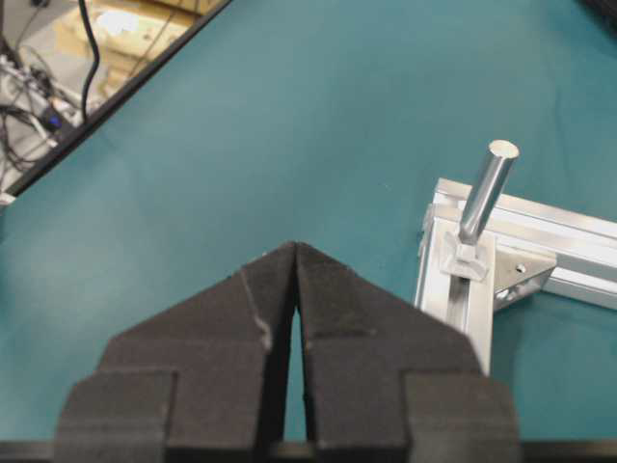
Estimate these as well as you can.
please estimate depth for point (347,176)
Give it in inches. Depth: 13.4 in.
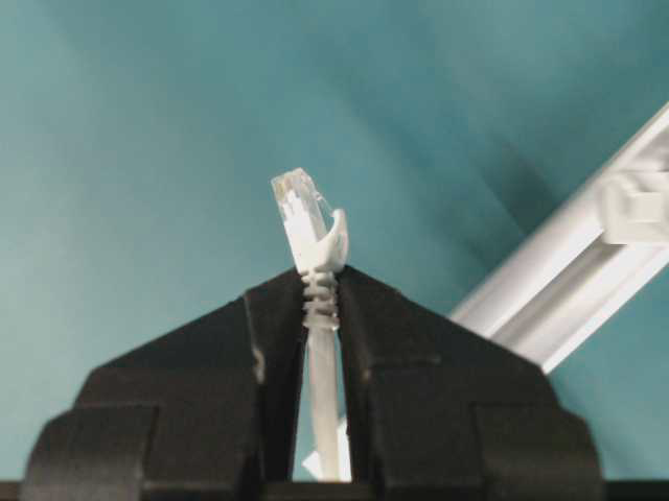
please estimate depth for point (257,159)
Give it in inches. Depth: 9.1 in.
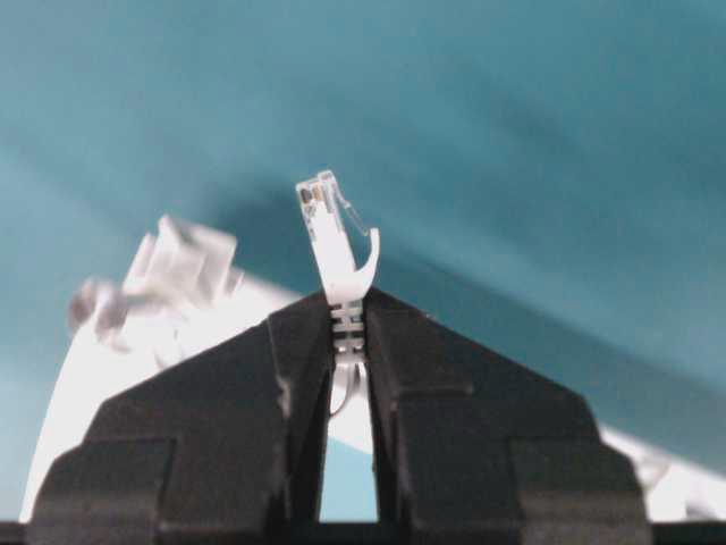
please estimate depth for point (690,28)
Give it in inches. Depth: 8.8 in.
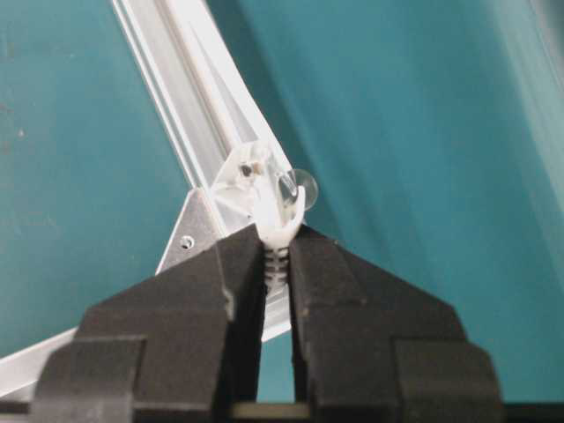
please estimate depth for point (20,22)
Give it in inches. Depth: 9.3 in.
